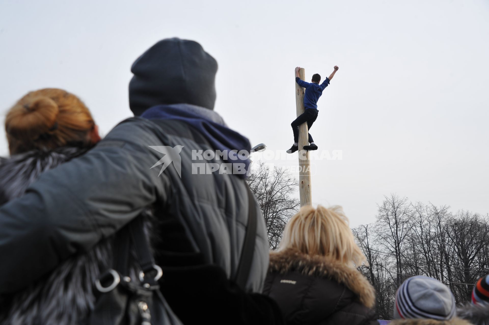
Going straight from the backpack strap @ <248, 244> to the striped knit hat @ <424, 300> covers 0.9 metres.
